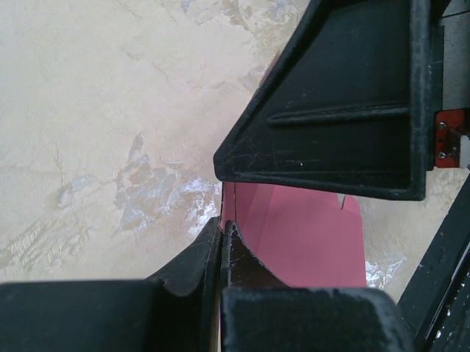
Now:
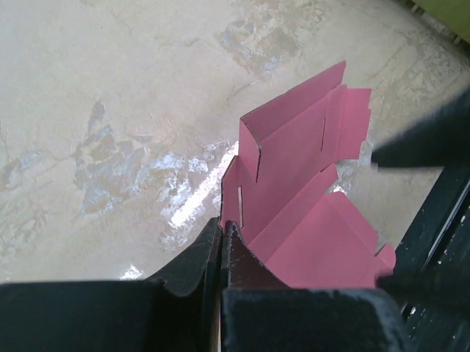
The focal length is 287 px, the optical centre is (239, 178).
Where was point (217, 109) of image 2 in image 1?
hidden
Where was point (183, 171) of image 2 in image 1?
[210, 194]
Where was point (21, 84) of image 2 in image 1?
[77, 122]
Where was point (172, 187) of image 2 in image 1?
[199, 208]
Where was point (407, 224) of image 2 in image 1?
[425, 245]
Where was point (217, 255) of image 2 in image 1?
on the gripper
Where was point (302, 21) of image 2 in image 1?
hidden
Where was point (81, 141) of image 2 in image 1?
[123, 168]
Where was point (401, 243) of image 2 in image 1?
[420, 264]
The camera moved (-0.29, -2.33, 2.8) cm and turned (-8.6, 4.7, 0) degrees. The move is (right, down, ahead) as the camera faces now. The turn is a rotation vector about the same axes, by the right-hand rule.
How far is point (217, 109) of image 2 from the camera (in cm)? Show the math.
In image 1: hidden, so can't triangulate
Depth by eye ~ 30.9 cm
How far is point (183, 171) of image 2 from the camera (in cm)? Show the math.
In image 1: (210, 194)
Lens distortion: small
With the camera's turn undone = (210, 194) rotated by (8.6, -4.7, 0) degrees = (186, 151)
Shift in y = 151 - 171 = -20 px
Pixels from centre = 151 - 178 = -27 px
Depth = (focal length * move down - pixels from centre * move ahead) / shift = (287 * (-2.33) - (-27) * 2.8) / (-20) = (-668.71 - (-75.6)) / (-20) = -593.11 / (-20) = 29.7 cm
